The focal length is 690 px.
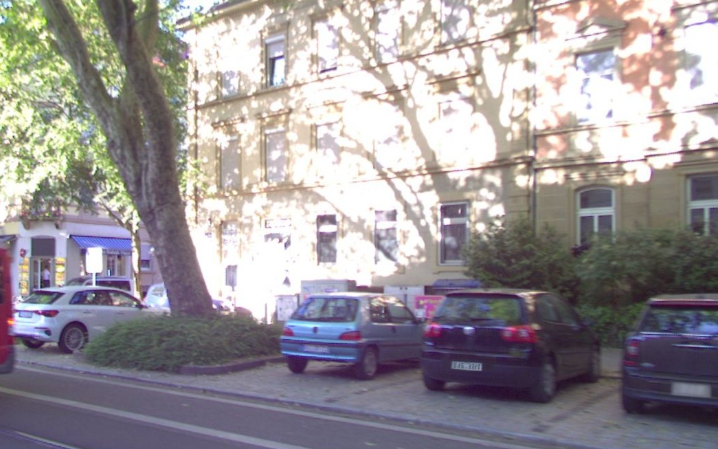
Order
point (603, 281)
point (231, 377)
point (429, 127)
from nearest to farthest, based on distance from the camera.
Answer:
1. point (231, 377)
2. point (603, 281)
3. point (429, 127)

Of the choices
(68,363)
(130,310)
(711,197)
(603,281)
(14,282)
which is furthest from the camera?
(711,197)

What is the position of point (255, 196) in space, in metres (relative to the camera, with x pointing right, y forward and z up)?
(-4.08, 26.74, 1.09)

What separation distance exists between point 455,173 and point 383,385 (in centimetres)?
1289

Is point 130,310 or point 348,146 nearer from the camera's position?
point 130,310

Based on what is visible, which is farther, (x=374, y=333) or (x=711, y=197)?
(x=711, y=197)

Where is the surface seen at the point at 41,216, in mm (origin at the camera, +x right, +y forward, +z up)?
(-17303, 35327, 538)

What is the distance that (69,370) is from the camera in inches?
466

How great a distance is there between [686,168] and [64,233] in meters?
30.1

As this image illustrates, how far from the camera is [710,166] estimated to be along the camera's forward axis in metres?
18.4

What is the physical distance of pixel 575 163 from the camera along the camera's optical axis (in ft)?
67.4

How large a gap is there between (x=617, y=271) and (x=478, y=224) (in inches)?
248

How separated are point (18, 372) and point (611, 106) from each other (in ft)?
71.0

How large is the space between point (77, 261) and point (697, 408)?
3438 cm

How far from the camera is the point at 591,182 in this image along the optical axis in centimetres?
2037

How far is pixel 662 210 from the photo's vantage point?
18.9 meters

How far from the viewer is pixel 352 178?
24299 millimetres

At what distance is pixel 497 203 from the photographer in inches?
856

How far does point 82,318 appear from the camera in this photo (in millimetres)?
13983

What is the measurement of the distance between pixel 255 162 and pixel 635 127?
13204mm

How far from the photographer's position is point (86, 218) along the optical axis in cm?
3762

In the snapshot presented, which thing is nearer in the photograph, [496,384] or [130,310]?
[496,384]

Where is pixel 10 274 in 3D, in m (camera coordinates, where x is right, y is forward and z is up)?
(-4.28, 7.85, -0.58)
